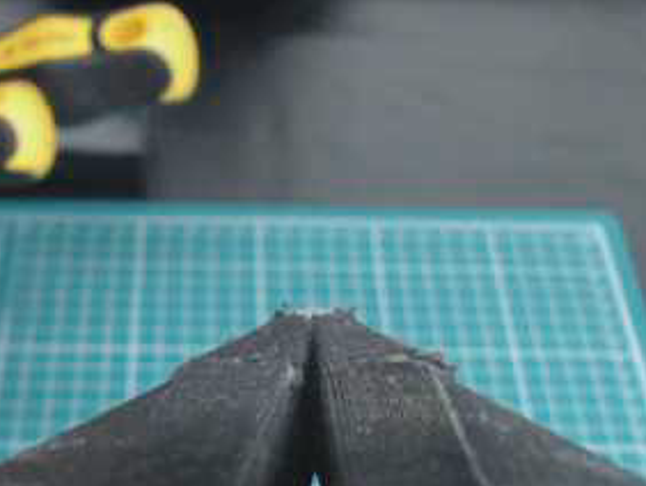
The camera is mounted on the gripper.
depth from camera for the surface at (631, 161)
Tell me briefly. Maybe 25.6 inches.
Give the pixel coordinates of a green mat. (505, 315)
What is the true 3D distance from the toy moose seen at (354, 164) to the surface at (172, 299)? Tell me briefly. I don't see the toy moose anywhere in the frame.
